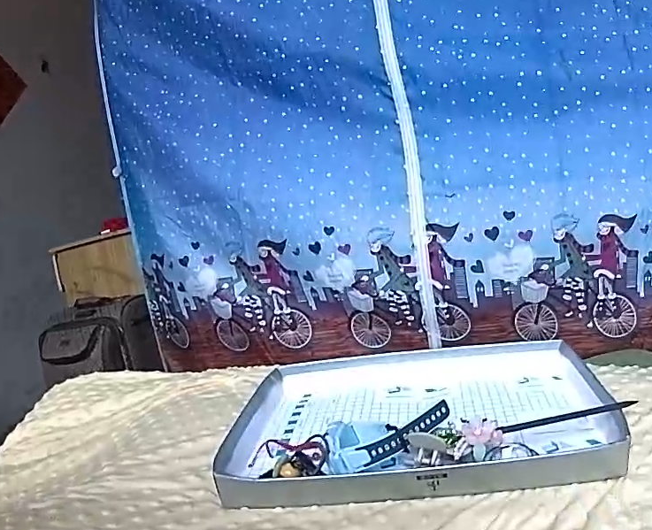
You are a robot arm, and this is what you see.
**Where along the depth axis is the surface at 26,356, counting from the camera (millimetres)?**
Along the camera's viewing axis, the surface at 26,356 is 2299 millimetres out.

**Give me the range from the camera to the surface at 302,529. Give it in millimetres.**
Relative to the camera, the surface at 302,529 sits at a depth of 367 millimetres.

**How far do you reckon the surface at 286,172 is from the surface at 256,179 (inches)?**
Measured in 3D, the distance from the surface at 286,172 to the surface at 256,179 is 2.9 inches.

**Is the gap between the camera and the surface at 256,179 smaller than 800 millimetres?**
No.

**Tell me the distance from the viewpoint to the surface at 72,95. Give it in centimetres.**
The distance from the camera to the surface at 72,95 is 276.4 centimetres.

